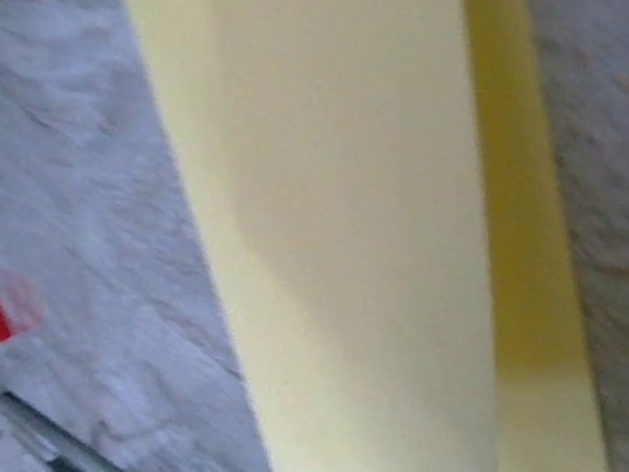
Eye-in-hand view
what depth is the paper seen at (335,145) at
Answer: 4.5 in.
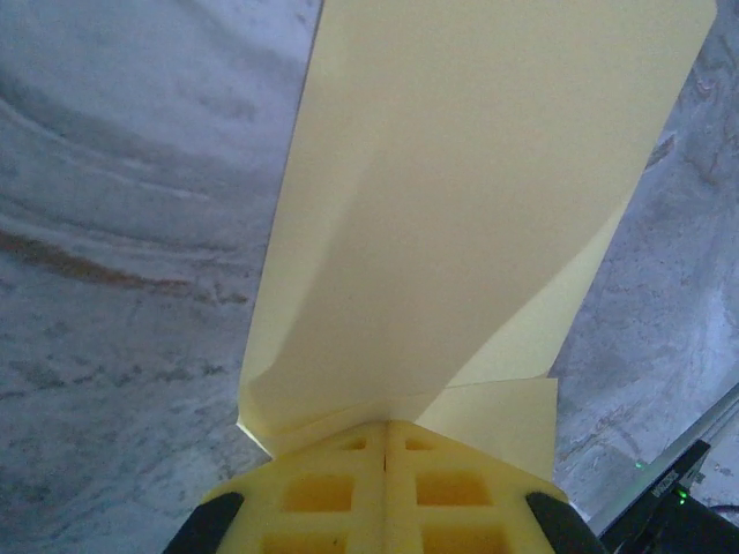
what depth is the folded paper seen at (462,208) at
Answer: 3.2 in.
